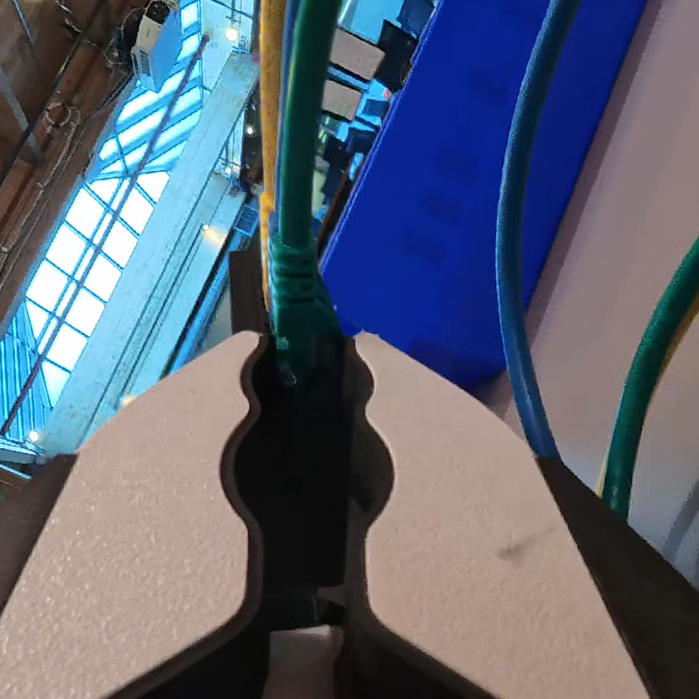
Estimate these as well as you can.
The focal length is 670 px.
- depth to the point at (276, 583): 5.8 inches
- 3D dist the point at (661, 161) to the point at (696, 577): 7.1 inches
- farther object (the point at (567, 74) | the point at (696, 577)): The point at (567, 74)
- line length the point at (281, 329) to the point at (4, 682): 2.9 inches
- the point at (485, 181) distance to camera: 13.7 inches
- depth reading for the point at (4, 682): 2.4 inches
